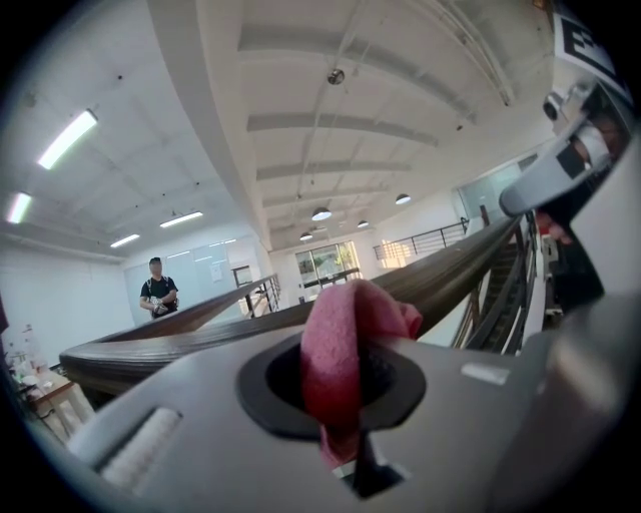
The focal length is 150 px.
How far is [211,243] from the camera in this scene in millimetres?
4047

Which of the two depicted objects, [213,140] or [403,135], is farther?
[403,135]

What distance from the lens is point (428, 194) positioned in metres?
4.814

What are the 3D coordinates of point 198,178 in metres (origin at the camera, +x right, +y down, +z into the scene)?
(-3.002, -1.733, 2.846)

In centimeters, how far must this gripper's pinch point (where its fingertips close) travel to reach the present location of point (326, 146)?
421.5

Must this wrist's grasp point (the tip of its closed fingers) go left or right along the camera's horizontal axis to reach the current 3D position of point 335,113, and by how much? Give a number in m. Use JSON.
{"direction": "right", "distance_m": 0.245}

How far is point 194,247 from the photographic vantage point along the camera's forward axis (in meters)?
3.848

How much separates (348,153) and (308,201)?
2.547 metres

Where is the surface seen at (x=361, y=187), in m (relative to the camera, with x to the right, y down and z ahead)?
(1.620, -2.620, 5.965)

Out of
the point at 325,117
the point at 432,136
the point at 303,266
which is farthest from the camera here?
the point at 303,266

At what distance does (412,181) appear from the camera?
17.107 feet

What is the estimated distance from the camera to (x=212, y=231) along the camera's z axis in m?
4.149

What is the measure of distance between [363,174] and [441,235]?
3.754 m

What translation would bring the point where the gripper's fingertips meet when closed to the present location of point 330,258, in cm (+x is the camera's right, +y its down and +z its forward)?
(35.0, 32.2, 700.5)

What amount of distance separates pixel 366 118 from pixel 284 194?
342.5 cm

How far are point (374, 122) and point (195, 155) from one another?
157.33 inches

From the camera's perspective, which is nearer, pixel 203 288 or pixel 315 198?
pixel 203 288

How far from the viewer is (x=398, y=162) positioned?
475.7cm

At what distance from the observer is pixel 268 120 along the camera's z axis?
2177 mm

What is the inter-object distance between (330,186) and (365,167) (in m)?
1.446

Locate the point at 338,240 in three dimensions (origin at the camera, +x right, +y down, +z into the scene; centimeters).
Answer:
(75.2, -44.5, 723.6)

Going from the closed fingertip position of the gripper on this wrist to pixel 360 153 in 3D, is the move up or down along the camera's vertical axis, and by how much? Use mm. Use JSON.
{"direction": "up", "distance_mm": 2904}

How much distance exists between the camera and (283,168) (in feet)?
12.313

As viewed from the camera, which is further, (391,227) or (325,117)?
(391,227)

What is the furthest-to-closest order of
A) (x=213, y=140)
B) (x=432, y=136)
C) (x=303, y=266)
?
(x=303, y=266) → (x=432, y=136) → (x=213, y=140)

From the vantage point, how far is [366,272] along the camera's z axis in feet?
23.599

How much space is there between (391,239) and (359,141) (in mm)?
5050
